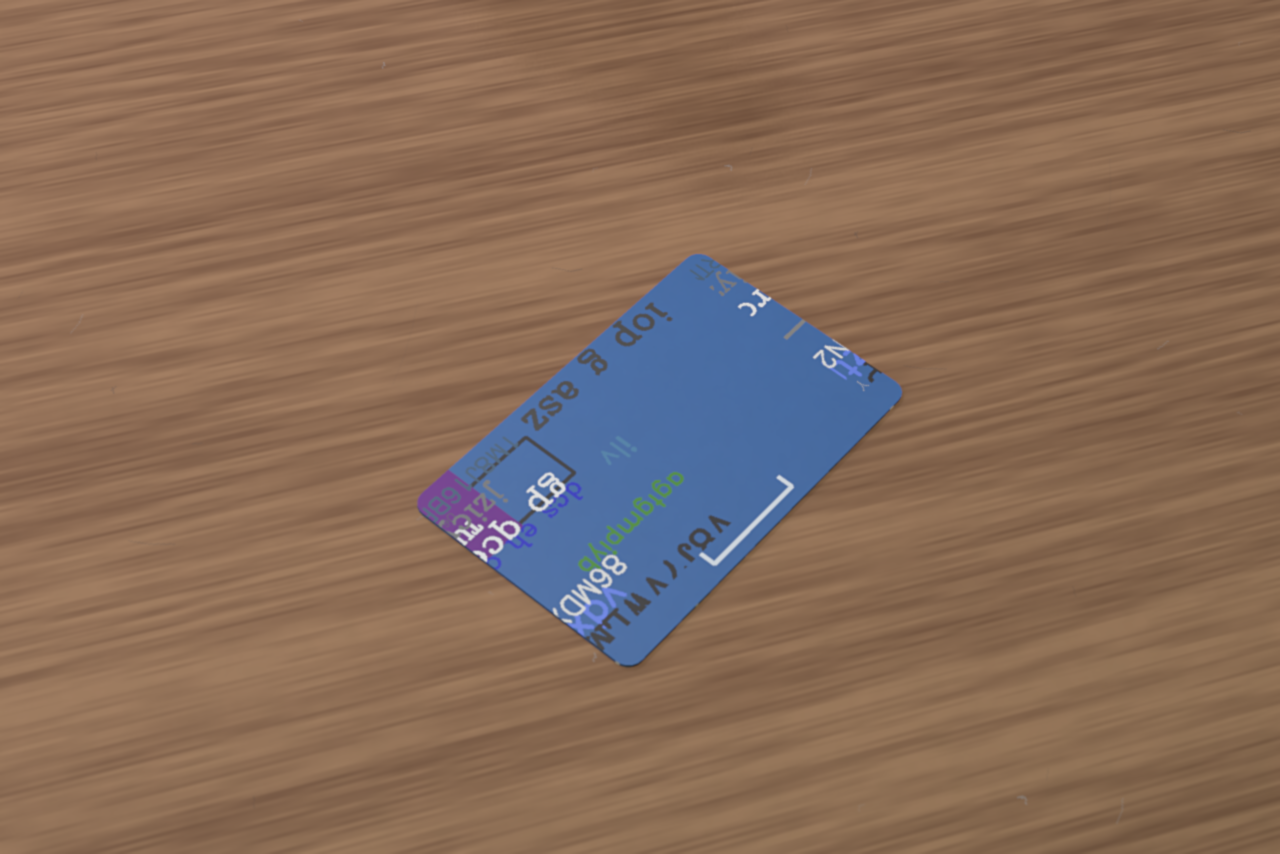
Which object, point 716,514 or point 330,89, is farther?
point 330,89

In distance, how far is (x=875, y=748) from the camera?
38.5 cm

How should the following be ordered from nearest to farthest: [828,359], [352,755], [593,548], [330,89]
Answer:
[352,755]
[593,548]
[828,359]
[330,89]

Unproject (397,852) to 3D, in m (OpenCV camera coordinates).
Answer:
(-0.041, 0.072, 0.368)

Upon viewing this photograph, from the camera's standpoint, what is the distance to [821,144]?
0.472m

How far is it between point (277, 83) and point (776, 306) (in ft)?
0.397

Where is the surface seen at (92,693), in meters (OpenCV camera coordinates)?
(-0.096, 0.047, 0.382)

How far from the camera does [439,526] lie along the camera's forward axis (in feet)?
1.332

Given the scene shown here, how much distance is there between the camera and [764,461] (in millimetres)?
420

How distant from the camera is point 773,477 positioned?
1.370ft

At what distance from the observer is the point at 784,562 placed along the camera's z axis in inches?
16.03

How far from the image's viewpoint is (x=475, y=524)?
1.335 ft

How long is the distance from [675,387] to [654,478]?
0.88 inches

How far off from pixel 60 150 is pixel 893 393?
0.593 feet

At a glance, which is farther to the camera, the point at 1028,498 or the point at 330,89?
the point at 330,89

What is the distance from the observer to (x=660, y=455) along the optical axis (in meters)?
0.419

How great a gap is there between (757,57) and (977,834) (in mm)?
191

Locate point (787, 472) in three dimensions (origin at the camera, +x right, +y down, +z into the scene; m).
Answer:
(0.028, 0.009, 0.418)

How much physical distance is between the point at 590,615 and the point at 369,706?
0.043m

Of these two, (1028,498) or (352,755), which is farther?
(1028,498)

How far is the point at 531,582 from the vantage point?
400 millimetres

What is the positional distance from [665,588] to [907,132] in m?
0.131

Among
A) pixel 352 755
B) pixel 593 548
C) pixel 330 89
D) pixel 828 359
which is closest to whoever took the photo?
pixel 352 755
